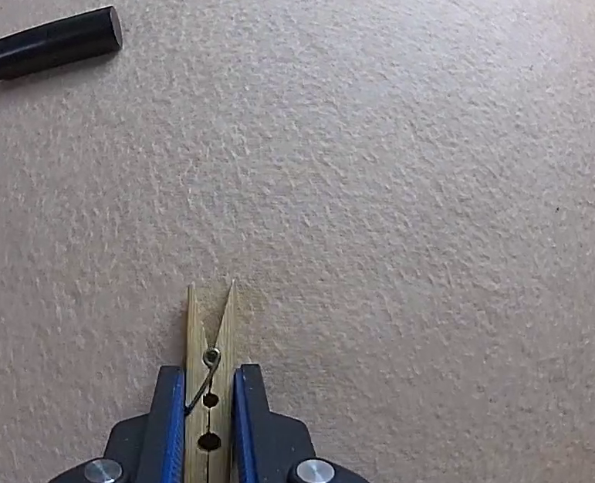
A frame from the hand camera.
Next, the distance between the wooden clothespin at pixel 208,400 and the table at pixel 361,184. Answer in millimeters. No need to be exact. Answer: 78
Do you think the table at pixel 361,184 or the wooden clothespin at pixel 208,400 is closer to the camera? Answer: wooden clothespin
Estimate how far from the lens the point at 27,224 is. Answer in millimeters. No need to be exact. Answer: 135
Depth of the point at 241,20 from the viewer in millimeters? No need to be exact. Answer: 164
Estimate, in the real 3D scene, the distance from the point at 482,213 to the point at 183,200. Answer in millimeters. No need to be exact. Answer: 95
How far is the point at 129,332 to the point at 27,224 in millimeters? No need to be exact. Answer: 50
Taking depth into account, what's the distance between the point at 130,365 and the point at 269,6 in millimeters? No need to be exact. Answer: 137
camera to the point at 130,365 distance pls
Answer in millimeters. No need to be exact. Answer: 125
